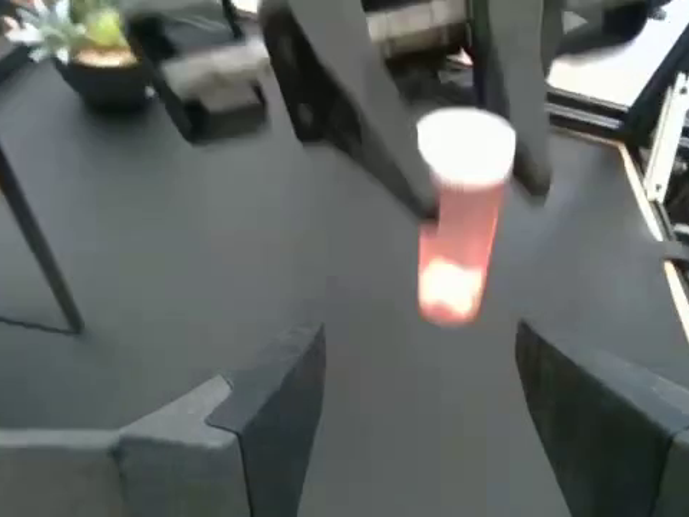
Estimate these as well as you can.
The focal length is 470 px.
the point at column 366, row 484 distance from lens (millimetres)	293
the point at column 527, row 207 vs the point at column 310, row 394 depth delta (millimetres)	398
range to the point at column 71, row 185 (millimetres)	416
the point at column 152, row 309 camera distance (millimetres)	352
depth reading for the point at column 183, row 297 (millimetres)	362
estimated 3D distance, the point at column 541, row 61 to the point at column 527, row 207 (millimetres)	394
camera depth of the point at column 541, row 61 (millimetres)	125
